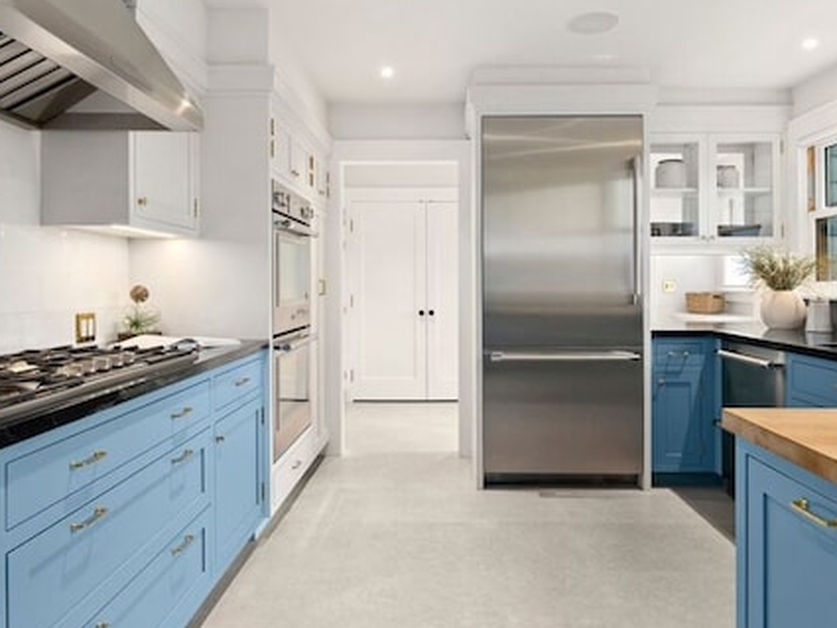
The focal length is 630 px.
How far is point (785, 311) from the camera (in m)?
3.557
